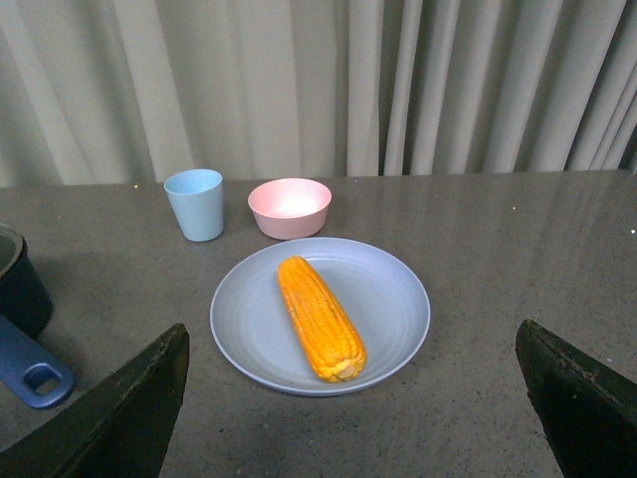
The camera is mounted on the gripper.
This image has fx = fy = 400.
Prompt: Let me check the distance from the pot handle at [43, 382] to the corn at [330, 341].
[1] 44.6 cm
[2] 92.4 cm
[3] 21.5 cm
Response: 3

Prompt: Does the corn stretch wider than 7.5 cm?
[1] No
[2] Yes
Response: 1

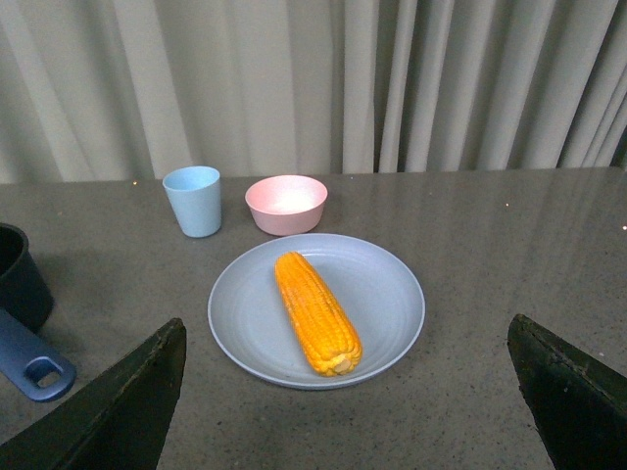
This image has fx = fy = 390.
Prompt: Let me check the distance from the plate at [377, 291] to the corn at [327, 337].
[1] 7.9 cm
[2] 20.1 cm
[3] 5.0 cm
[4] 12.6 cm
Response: 4

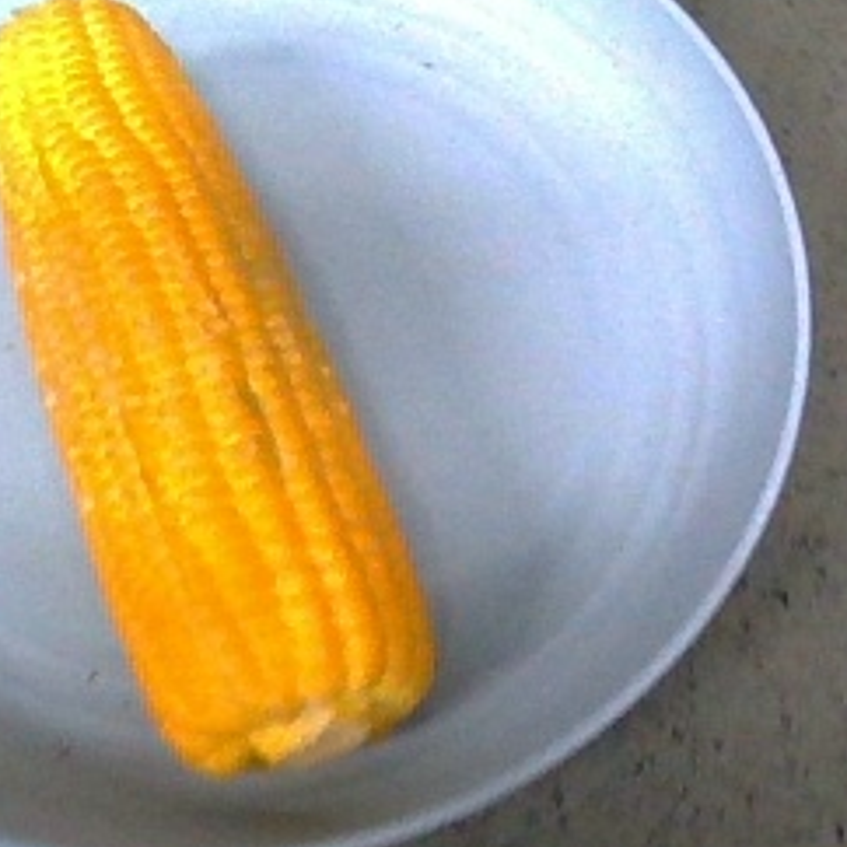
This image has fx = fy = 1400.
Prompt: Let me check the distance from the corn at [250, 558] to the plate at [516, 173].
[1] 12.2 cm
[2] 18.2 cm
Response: 1

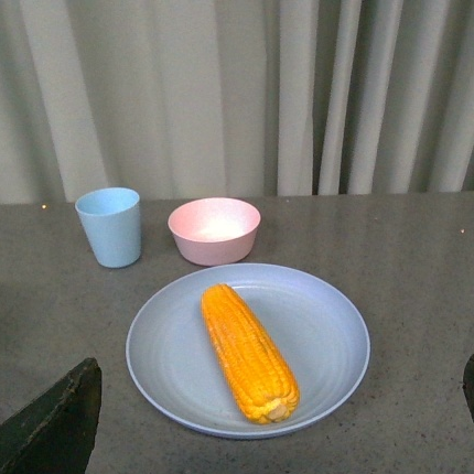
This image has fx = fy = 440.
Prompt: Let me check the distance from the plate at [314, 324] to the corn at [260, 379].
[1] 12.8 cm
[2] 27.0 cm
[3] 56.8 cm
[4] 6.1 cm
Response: 1

